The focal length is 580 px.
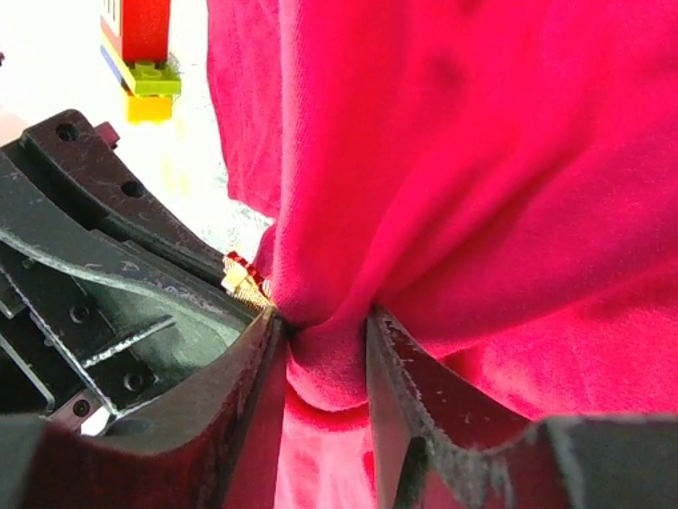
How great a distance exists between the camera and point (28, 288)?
0.613 ft

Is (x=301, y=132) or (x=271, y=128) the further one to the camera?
(x=271, y=128)

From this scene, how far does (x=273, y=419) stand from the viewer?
109 mm

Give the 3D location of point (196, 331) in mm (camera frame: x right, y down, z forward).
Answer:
(-42, 22, 168)

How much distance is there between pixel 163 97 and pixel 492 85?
0.317 meters

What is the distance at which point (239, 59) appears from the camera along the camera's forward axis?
29.1 cm

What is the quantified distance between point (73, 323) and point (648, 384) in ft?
0.563

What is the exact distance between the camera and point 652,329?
0.133 metres

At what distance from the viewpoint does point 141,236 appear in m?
0.182

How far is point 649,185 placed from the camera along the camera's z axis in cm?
11.8

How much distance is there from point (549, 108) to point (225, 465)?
4.23 inches

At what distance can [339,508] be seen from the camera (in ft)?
0.924

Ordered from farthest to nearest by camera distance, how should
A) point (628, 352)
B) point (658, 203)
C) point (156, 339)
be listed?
1. point (156, 339)
2. point (628, 352)
3. point (658, 203)

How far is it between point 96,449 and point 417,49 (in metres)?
0.116

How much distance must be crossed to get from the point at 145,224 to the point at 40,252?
1.26 inches

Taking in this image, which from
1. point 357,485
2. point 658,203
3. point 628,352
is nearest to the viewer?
point 658,203

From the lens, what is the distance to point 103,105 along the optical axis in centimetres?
60.8

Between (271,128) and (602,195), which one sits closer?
(602,195)

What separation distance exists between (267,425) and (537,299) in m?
0.071

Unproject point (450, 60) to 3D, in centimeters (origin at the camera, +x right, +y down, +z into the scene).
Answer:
(2.6, -4.6, 13.6)

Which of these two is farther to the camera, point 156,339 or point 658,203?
point 156,339

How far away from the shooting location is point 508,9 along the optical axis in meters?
0.134

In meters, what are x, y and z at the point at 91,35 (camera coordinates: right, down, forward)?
(-0.250, -0.221, 0.570)
